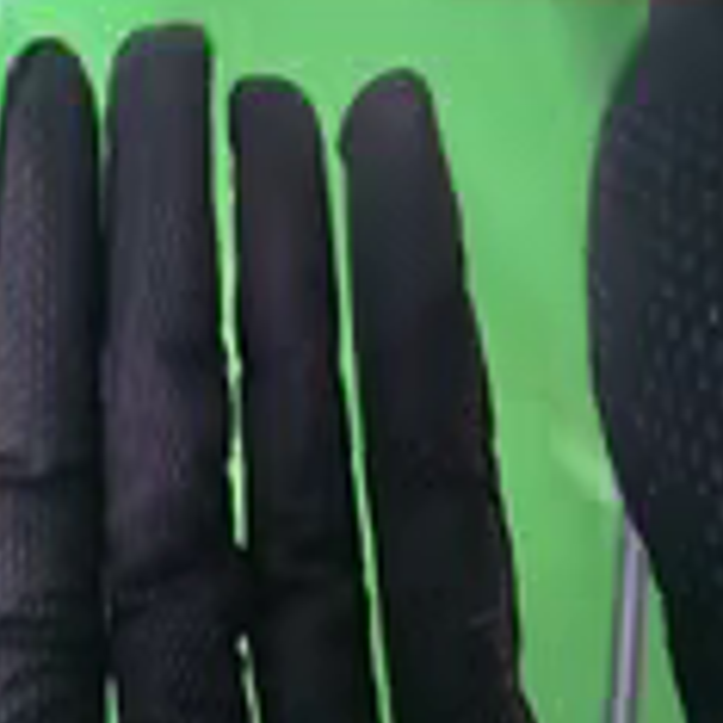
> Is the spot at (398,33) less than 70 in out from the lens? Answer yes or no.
yes
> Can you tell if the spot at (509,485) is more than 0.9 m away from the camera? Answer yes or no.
yes
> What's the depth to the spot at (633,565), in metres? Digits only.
0.487
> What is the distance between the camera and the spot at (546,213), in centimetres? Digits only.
130.0
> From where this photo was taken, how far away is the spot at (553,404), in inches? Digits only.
52.4
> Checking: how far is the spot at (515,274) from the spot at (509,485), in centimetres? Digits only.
21.7
